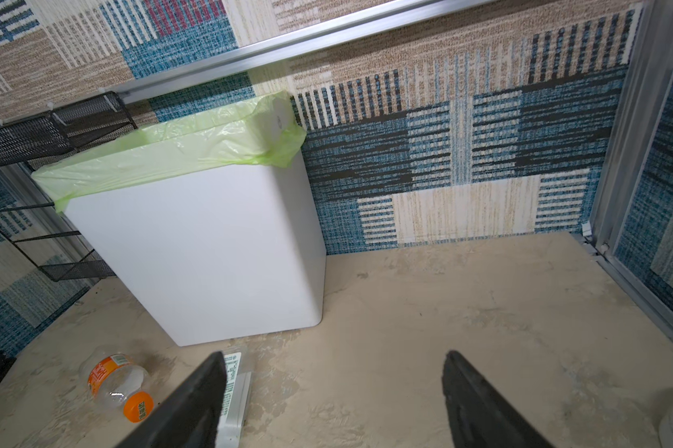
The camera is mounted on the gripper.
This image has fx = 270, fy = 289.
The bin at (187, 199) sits 29.5 centimetres from the gripper's fingertips.
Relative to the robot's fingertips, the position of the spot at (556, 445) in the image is lower.
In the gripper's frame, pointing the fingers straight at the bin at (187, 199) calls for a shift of 17.1 centimetres left and 4.0 centimetres down.
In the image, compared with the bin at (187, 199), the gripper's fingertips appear lower.
